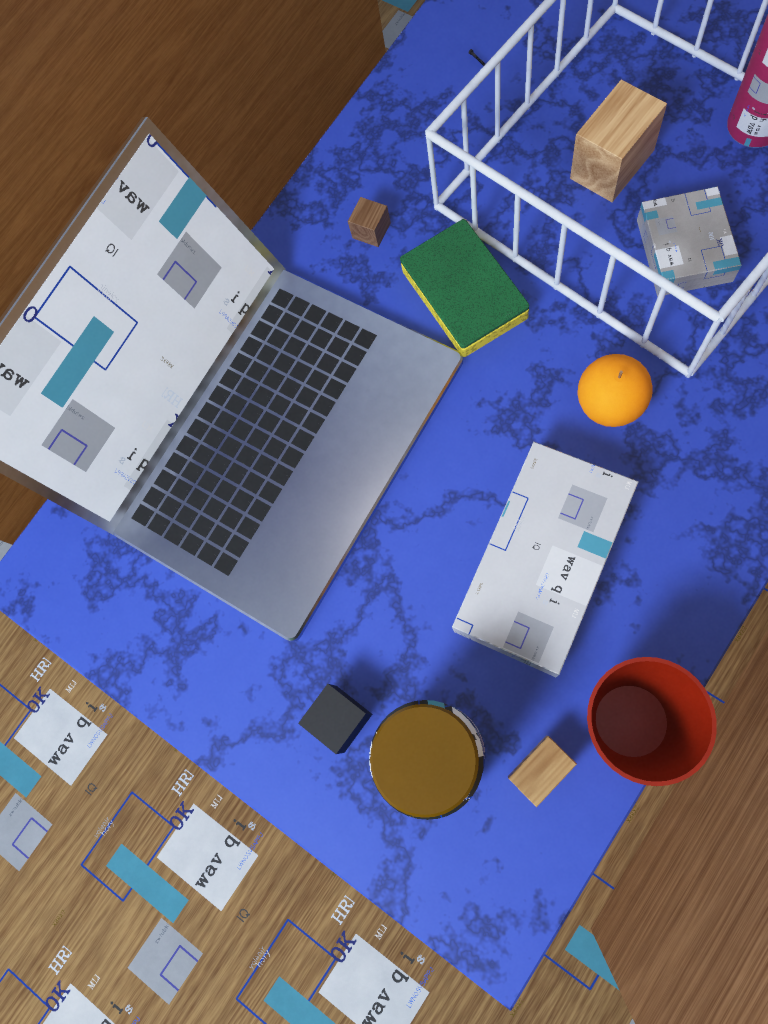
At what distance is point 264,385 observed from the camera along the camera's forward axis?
2.533 feet

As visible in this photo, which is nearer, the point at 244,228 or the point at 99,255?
the point at 99,255

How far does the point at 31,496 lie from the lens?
1.184 m

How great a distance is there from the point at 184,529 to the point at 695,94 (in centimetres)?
65.2

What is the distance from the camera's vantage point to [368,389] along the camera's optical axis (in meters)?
0.757

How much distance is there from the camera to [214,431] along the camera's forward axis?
0.766 metres

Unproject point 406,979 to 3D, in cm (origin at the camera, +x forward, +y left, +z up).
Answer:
(134.0, -3.7, -76.7)

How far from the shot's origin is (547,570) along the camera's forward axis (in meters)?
0.666

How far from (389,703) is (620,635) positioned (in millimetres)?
203

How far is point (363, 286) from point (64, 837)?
1.189m

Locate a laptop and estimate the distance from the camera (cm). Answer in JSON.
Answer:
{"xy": [207, 391], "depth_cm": 77.8}

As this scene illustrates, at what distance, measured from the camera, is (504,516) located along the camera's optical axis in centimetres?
68.2

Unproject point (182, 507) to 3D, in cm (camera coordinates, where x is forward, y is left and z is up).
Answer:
(75.2, 18.6, 0.4)

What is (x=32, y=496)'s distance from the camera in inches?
46.70

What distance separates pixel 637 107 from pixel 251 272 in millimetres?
382

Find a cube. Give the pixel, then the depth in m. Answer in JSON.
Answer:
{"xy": [369, 221], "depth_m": 0.782}

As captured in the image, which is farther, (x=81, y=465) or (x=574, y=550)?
(x=81, y=465)

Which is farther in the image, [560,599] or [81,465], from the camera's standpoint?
[81,465]

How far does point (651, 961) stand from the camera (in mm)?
969
